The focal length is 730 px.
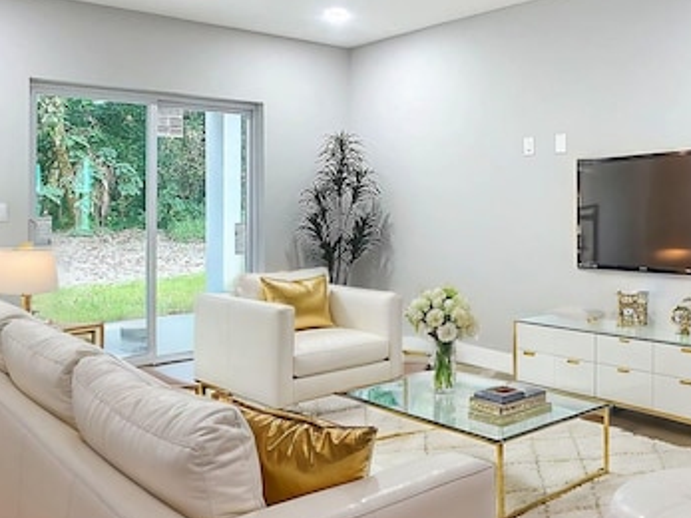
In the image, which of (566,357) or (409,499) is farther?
(566,357)

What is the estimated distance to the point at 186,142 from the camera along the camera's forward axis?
5848 mm

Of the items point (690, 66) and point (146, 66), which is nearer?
point (690, 66)

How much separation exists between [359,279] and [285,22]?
2356mm

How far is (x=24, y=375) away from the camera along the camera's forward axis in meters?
2.29

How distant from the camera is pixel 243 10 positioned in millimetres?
5353

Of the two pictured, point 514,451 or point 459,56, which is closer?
point 514,451

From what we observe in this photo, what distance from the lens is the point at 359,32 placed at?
6.07 m

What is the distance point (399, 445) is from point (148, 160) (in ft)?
10.1

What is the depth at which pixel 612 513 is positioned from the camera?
2155 millimetres

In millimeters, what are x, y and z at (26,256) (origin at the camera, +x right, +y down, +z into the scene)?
(-1684, -23, 3880)

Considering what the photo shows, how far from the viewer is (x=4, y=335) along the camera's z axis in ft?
8.45

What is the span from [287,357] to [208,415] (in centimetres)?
253

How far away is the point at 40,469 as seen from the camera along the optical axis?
1.92 metres

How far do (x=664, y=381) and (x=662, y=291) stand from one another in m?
0.71

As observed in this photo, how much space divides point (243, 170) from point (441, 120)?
1.72 m

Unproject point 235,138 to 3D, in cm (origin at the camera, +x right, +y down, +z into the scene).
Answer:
(-93, -103, 615)

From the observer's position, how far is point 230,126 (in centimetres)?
611

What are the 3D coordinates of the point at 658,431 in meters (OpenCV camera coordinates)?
(1.73, 0.94, 4.14)

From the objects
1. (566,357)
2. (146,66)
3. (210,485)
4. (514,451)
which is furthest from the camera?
(146,66)

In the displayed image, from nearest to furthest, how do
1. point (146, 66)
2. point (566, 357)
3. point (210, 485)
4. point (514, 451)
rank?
point (210, 485), point (514, 451), point (566, 357), point (146, 66)

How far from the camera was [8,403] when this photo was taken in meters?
2.27

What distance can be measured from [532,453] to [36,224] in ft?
11.7
